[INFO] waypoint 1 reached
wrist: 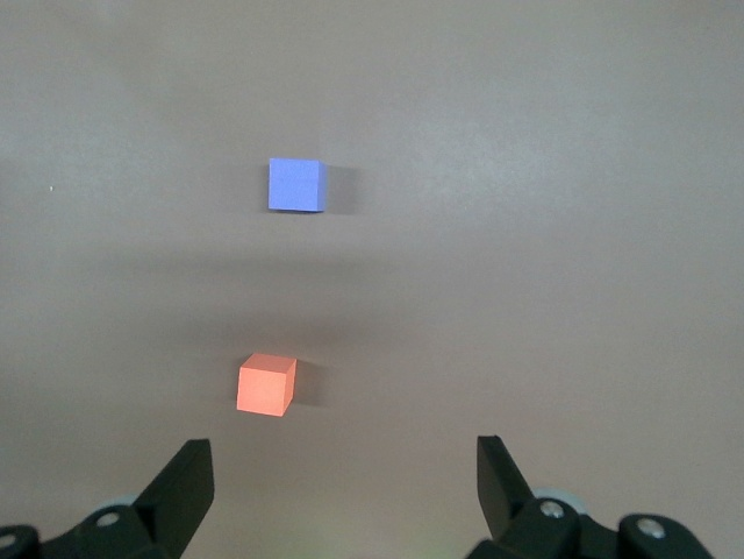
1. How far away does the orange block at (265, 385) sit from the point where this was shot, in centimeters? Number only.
58.2
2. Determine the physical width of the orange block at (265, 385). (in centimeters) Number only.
7.5
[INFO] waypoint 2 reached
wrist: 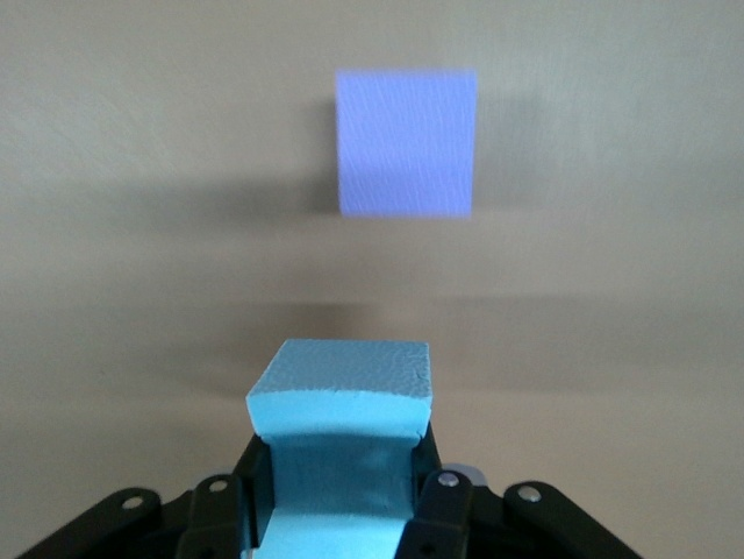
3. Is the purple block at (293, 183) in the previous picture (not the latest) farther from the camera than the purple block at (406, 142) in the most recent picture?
Yes.
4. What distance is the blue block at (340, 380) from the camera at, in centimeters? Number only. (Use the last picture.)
14.0
